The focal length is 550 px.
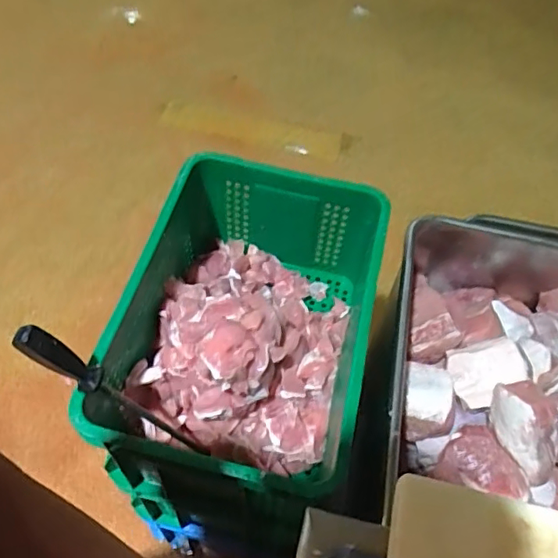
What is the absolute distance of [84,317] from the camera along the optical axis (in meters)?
1.680

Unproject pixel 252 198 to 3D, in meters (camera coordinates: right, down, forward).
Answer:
(-0.051, -0.154, 1.041)

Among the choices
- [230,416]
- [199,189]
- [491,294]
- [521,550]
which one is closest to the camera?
[521,550]

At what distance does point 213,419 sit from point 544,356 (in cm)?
60.0

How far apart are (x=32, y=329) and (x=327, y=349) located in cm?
49.1

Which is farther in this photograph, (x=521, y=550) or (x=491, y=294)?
(x=491, y=294)

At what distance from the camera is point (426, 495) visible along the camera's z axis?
404mm

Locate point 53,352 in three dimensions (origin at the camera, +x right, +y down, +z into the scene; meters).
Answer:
(-0.271, 0.088, 0.656)

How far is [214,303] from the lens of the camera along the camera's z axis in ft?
2.992

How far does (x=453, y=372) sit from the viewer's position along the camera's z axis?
96.6 centimetres

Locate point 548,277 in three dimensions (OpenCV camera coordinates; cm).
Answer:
(55.6, -0.4, 113.3)

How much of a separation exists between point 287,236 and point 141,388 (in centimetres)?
42.8

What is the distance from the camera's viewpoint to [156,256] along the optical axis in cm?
85.6

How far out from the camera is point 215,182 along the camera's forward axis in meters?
1.001

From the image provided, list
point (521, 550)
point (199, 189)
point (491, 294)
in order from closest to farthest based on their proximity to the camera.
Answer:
point (521, 550) < point (199, 189) < point (491, 294)

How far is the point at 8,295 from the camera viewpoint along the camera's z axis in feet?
5.556

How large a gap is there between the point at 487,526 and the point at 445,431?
1.873 feet

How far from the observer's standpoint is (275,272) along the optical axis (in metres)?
1.125

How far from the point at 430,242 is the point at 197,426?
1.943ft

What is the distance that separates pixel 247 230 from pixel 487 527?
799 mm

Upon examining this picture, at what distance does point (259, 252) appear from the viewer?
112.5 centimetres

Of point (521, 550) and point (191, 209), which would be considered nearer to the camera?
point (521, 550)

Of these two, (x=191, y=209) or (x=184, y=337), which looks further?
(x=191, y=209)
